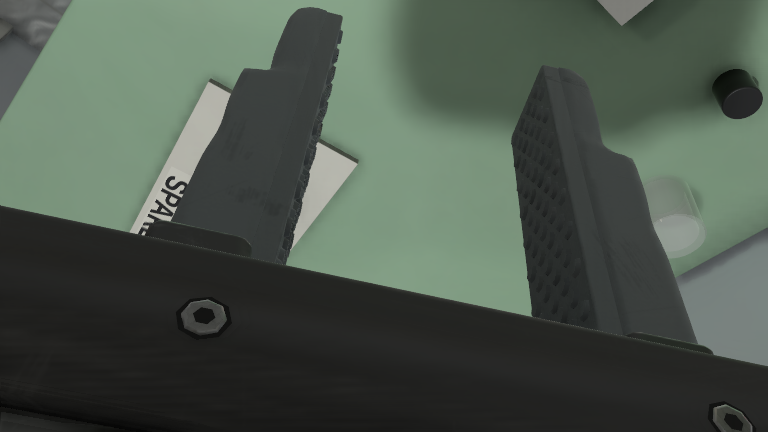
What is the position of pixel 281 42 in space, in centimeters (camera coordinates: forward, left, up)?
(12.8, 1.9, 3.2)

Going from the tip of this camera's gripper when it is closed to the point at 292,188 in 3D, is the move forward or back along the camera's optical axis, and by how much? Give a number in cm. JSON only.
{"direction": "back", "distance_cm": 5.3}

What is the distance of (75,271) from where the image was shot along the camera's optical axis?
0.061 meters

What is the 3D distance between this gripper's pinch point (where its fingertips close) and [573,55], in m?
0.184

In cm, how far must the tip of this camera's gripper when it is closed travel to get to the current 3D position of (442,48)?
17.2

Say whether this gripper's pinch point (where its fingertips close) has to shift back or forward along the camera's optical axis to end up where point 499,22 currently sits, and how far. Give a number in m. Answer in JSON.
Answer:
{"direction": "forward", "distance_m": 0.154}

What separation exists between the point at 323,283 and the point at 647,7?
0.898ft

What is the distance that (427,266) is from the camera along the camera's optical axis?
40.6 centimetres

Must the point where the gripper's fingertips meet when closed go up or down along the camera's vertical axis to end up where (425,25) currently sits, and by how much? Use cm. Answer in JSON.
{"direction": "up", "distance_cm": 5.6}

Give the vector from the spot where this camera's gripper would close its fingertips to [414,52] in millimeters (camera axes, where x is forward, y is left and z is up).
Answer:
(167, -4, 46)

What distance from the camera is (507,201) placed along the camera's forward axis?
1.212 feet

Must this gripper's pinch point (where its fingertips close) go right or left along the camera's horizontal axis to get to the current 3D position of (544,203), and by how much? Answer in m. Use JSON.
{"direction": "right", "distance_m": 0.018}

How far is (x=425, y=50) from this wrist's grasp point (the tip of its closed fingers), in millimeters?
172

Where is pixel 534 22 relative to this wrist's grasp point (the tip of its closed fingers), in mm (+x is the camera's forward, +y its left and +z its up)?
(153, -56, 56)

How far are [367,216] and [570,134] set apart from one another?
0.264m

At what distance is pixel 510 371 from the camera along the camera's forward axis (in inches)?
2.51

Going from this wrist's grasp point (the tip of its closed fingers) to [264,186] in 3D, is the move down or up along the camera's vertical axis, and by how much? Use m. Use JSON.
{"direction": "down", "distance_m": 0.026}

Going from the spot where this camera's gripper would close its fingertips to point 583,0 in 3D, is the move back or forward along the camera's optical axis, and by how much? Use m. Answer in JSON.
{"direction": "forward", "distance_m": 0.145}

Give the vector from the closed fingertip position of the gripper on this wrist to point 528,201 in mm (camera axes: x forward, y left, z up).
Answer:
(-19, -17, -27)
